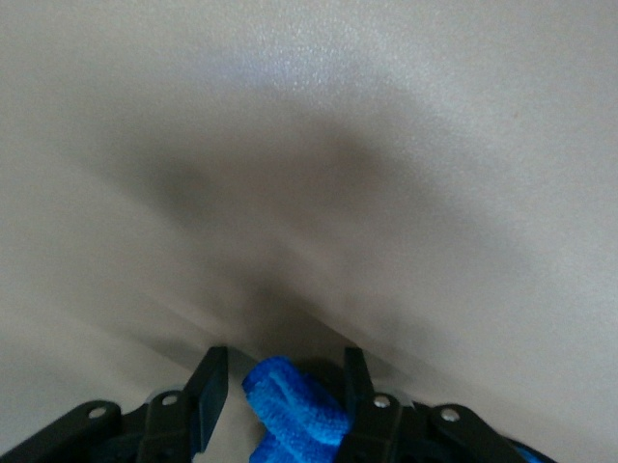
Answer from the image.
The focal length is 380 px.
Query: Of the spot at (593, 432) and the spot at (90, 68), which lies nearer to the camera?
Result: spot at (90, 68)
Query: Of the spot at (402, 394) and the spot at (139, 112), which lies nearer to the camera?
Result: spot at (139, 112)
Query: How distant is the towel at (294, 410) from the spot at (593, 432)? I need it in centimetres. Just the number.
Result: 13.1
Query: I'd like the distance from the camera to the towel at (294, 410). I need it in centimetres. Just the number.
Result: 13.5
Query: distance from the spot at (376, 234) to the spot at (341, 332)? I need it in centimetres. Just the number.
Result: 4.3
